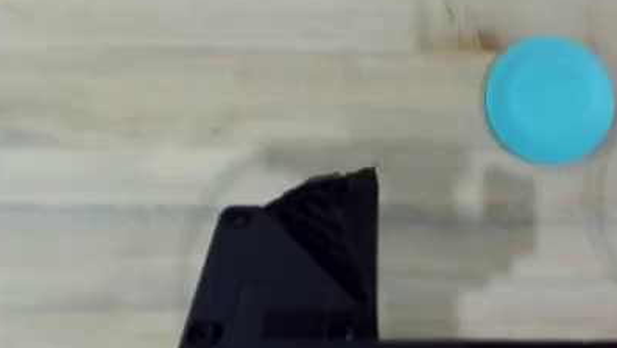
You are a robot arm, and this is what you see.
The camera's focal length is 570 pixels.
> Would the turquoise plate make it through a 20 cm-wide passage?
yes
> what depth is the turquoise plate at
50.1 cm
